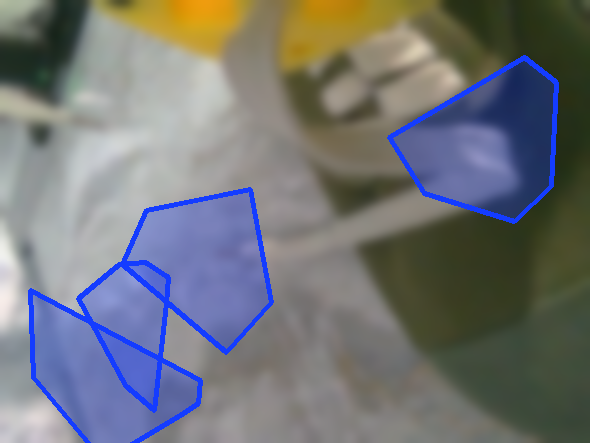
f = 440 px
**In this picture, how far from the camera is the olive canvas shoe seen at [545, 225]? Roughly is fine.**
12 centimeters from the camera.

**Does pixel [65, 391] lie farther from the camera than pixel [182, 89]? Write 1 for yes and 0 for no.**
1

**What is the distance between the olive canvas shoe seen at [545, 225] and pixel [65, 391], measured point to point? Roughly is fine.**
Straight line: 61 centimeters.

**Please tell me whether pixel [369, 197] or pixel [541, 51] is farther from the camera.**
Pixel [369, 197] is farther.

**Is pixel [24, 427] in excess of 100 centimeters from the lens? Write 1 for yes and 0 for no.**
0

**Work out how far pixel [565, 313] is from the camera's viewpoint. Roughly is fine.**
Depth: 12 centimeters.

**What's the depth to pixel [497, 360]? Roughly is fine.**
I'd estimate 13 centimeters.

